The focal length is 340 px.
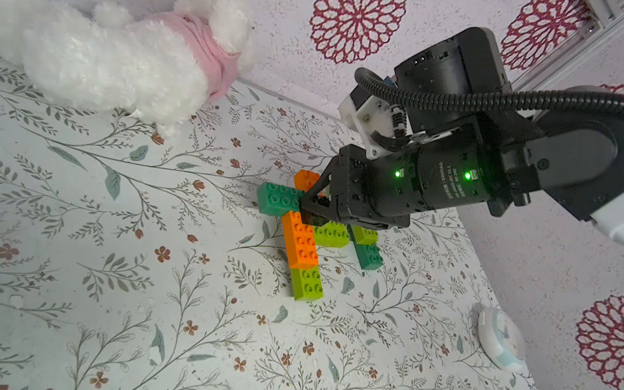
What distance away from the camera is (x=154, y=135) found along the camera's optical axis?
0.423 metres

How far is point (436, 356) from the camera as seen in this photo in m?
0.522

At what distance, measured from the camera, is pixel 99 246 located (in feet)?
1.027

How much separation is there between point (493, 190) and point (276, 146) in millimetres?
361

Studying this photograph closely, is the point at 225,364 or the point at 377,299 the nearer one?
the point at 225,364

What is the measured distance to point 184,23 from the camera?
1.376 feet

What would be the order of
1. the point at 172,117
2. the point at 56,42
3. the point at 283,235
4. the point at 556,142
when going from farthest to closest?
the point at 283,235 → the point at 172,117 → the point at 56,42 → the point at 556,142

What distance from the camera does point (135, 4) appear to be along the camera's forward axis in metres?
0.517

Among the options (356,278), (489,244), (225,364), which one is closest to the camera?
(225,364)

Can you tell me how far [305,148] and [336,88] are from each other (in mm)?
201

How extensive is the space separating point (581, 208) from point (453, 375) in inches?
16.01

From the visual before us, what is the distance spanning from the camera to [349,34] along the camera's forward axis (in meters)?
0.645

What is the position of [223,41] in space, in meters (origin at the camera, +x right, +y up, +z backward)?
(-0.105, 0.166, -0.407)

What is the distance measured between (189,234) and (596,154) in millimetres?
359

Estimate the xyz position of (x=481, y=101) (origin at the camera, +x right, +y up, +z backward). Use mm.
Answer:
(118, 60, -247)

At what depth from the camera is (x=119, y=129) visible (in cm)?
39.8

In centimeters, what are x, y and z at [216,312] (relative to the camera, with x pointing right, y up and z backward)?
(-10.4, -11.9, -34.6)

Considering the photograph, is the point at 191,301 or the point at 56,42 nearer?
the point at 56,42

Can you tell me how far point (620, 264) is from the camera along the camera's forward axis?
2.162ft

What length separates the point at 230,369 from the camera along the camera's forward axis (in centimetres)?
32.3

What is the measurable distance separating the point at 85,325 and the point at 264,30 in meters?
0.506

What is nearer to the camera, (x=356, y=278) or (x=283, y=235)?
(x=283, y=235)

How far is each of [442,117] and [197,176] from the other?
0.974ft
